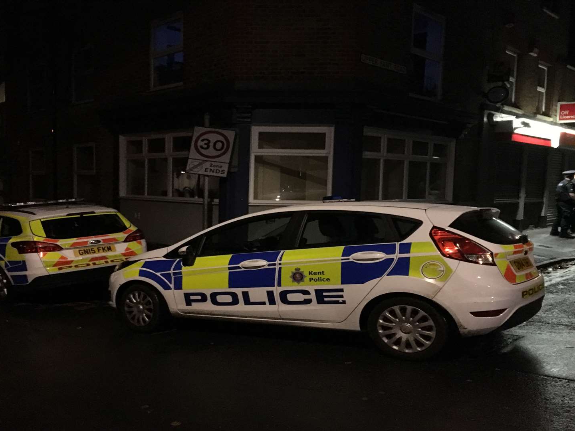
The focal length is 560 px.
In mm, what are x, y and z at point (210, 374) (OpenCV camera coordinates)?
(-689, 1412, 4971)

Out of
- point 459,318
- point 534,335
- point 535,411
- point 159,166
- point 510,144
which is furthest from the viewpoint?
point 510,144

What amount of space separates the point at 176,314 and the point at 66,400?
6.63 feet

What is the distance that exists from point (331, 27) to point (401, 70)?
1.91 m

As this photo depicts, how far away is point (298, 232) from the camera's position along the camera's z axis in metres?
5.66

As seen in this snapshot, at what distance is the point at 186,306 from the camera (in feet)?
20.2

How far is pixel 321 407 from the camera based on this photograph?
4.20 metres

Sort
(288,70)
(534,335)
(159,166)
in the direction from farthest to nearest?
(159,166)
(288,70)
(534,335)

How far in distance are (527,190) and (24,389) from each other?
16.0 meters

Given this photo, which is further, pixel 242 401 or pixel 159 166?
pixel 159 166

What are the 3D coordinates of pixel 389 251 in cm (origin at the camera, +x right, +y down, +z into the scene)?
(93, 33, 521)

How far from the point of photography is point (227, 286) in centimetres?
585

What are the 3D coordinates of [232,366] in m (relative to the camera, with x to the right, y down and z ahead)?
(-0.51, 1.40, 5.17)

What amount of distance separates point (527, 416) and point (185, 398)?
249 centimetres

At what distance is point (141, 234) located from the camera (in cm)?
881

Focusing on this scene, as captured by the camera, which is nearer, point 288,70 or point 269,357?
point 269,357

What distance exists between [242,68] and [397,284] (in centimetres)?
733

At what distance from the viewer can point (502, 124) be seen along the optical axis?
14988 millimetres

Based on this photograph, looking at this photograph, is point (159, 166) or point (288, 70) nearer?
point (288, 70)

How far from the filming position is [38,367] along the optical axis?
16.9ft

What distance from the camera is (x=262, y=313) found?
573cm

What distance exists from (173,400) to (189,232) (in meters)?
8.37

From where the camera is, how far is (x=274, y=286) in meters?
5.61
